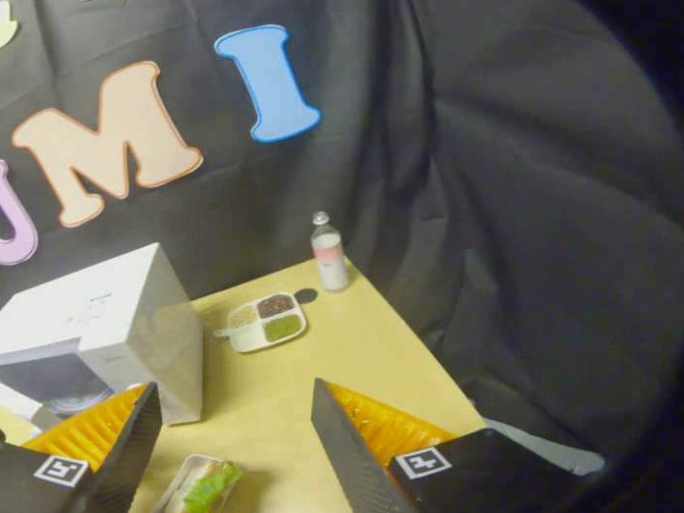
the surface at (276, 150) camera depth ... 25 inches
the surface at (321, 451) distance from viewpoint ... 14 inches
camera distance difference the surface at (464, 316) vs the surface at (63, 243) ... 19 inches
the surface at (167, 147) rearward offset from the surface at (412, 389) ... 4 inches
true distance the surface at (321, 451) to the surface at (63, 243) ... 29 inches
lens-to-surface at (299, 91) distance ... 23 inches
